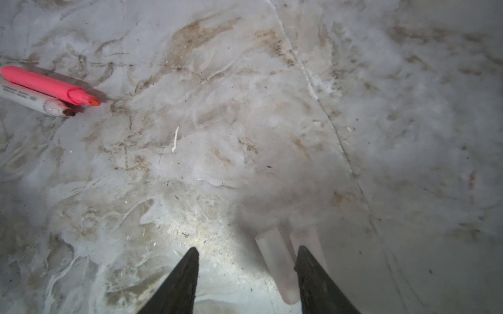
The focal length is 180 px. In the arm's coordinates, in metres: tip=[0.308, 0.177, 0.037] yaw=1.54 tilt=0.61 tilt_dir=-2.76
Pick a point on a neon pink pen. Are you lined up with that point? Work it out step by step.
Neon pink pen: pixel (60, 89)
Where the gripper would land if it went straight down: (254, 240)
Offset right in the picture ≈ -0.163 m
Offset up in the picture ≈ 0.108 m
Picture right, in the arm's axes = (cos(yaw), sin(yaw)) = (cos(1.54), sin(1.54)) = (0.031, 1.000)
Picture up, in the arm's axes = (-sin(yaw), cos(yaw)) = (-1.000, 0.031)
Move = offset right × picture right + offset up × picture up = -0.163 × (0.031, 1.000) + 0.108 × (-1.000, 0.031) = (-0.113, -0.160) m
New position = tip + move = (0.308, 0.177) + (-0.113, -0.160) = (0.195, 0.017) m
Distance to move = √((-0.113)² + (-0.160)²) = 0.196 m
Lined up (within 0.02 m)? 0.196 ≥ 0.02, so no
